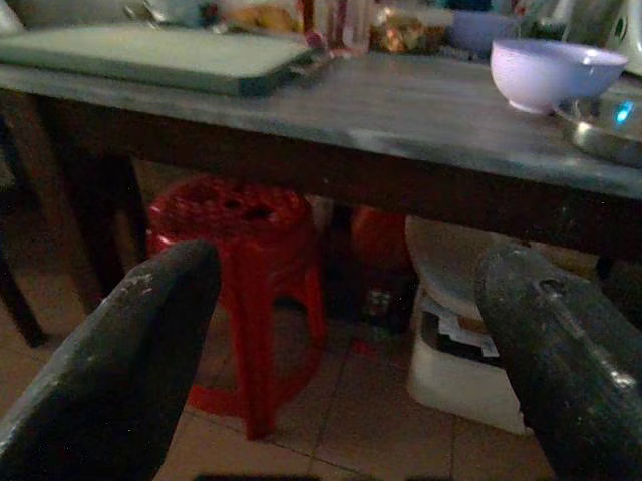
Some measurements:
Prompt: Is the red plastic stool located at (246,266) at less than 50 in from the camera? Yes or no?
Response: Yes

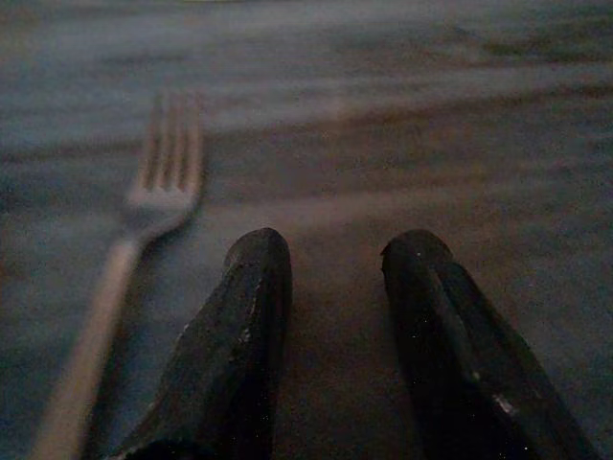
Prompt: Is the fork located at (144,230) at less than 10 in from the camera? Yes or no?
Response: Yes

